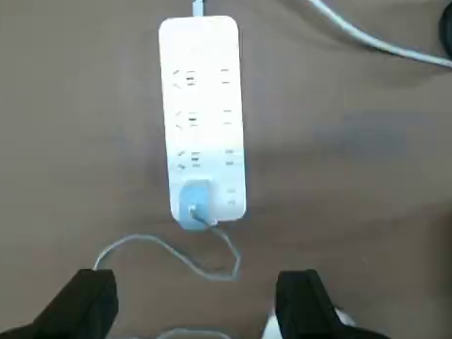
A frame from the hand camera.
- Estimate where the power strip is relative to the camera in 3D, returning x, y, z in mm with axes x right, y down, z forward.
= [-22, -43, 382]
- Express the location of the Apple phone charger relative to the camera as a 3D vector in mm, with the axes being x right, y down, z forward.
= [-26, 45, 375]
